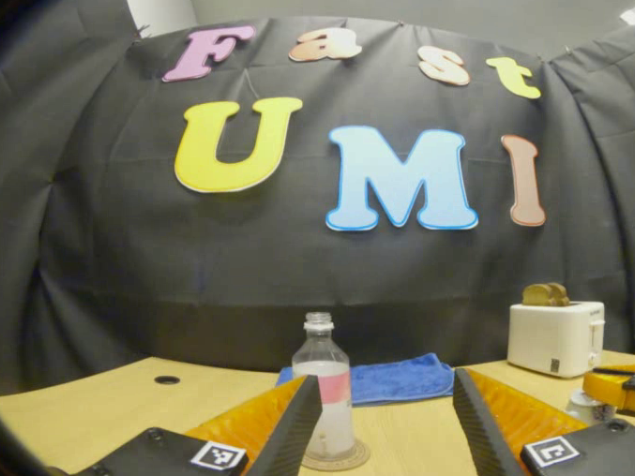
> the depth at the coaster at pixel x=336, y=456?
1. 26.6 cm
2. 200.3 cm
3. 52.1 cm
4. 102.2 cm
1.
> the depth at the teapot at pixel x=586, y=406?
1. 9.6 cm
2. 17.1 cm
2.
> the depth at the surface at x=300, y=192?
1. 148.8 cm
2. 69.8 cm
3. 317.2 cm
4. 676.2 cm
2.
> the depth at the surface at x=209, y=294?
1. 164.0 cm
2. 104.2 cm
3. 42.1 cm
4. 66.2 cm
4.
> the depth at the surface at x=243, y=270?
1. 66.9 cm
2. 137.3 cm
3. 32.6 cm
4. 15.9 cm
1.
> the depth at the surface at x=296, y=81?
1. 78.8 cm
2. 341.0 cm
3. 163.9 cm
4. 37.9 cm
1.
